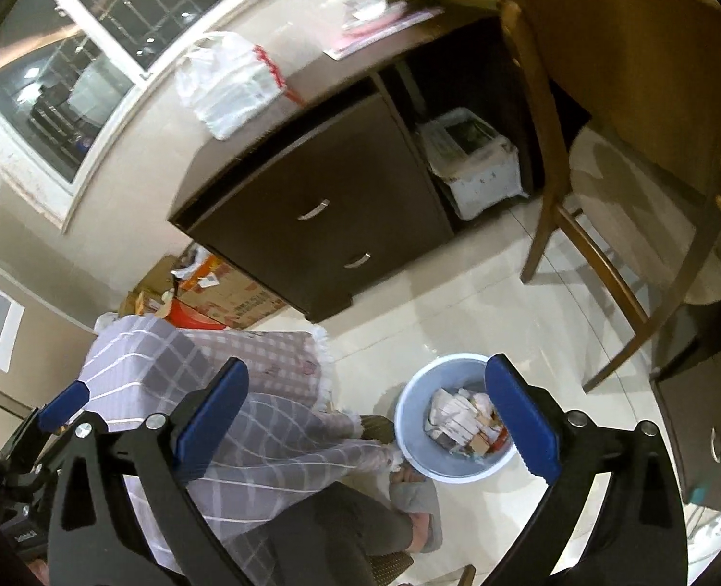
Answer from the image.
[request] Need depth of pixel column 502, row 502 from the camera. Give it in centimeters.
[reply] 53.8 centimeters.
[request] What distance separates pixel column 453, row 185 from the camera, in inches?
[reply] 29.6 inches.
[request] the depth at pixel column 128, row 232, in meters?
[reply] 0.994 meters.
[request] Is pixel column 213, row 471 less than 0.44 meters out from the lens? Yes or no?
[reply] Yes.
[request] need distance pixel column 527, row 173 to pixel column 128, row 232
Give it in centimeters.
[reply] 155.7 centimeters.
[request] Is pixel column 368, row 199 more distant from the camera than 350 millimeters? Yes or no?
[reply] Yes.
